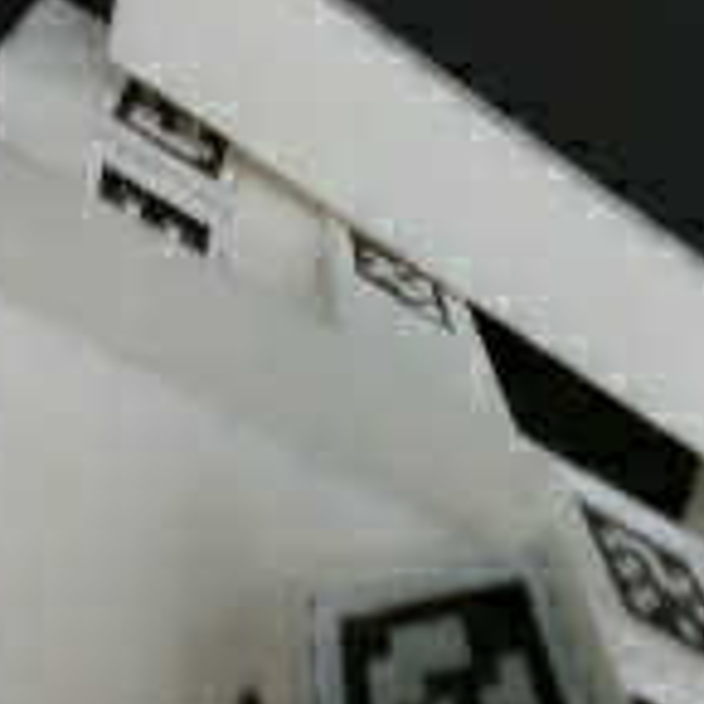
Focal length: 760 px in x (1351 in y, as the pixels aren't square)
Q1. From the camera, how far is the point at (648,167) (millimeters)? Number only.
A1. 180

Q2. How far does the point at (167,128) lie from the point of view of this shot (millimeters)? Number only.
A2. 148

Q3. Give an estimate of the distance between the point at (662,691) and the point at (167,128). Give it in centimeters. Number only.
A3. 10.5

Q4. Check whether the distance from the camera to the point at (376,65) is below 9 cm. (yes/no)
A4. No.

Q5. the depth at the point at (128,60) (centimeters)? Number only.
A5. 14.3

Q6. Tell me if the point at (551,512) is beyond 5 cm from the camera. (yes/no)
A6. Yes.

